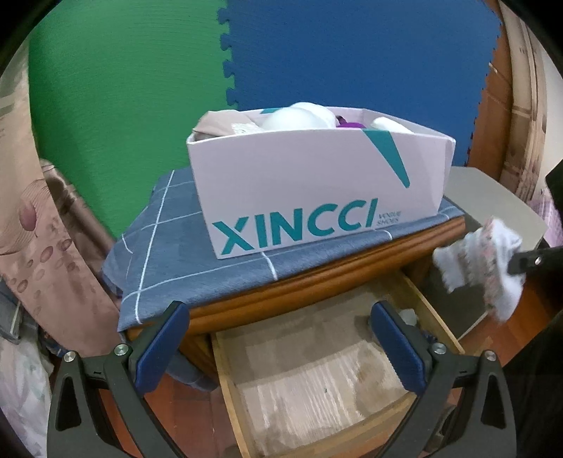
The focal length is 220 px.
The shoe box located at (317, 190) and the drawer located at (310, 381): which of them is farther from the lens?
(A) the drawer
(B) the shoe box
(A) the drawer

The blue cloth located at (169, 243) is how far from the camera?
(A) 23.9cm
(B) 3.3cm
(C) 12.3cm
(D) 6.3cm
(A) 23.9cm

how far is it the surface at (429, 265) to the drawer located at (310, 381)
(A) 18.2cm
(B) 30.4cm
(B) 30.4cm

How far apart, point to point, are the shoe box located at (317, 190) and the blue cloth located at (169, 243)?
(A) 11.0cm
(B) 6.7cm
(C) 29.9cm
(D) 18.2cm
(D) 18.2cm

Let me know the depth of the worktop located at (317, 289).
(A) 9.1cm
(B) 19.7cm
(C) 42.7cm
(B) 19.7cm

